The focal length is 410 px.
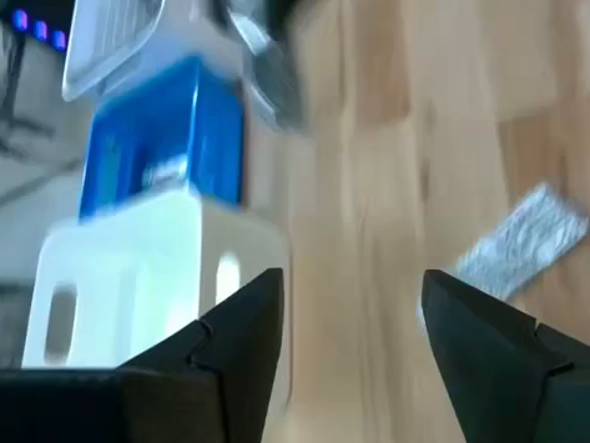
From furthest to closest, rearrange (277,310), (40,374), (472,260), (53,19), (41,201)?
(41,201), (53,19), (472,260), (277,310), (40,374)

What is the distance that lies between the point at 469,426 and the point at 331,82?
0.243m

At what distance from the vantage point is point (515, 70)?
0.199m

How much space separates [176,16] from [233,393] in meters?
0.280

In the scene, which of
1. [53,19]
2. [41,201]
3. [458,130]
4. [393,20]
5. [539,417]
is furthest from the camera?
[41,201]

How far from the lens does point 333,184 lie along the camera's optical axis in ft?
0.849

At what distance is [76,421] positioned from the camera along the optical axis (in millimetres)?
36

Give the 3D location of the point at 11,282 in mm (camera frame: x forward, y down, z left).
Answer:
(2788, 409, 1890)

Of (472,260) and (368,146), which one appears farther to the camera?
(368,146)

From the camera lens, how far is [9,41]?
2.589 m

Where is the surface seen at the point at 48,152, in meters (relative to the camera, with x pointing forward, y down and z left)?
(2.984, -0.493, 1.766)

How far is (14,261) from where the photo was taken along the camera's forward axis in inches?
116.18

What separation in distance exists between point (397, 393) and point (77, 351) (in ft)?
0.838

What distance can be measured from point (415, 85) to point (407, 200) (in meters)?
0.070

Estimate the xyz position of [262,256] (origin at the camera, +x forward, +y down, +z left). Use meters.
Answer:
(0.245, 0.021, 0.019)

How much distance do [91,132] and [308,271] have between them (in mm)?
248

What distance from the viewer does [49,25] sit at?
105.34 inches

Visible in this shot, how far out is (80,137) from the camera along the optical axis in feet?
9.665

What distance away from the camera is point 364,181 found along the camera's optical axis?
0.802 feet

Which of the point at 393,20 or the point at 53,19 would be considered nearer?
the point at 393,20

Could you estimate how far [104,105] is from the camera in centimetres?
35.5

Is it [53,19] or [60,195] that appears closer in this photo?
[53,19]

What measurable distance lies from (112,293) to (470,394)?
1.107 feet
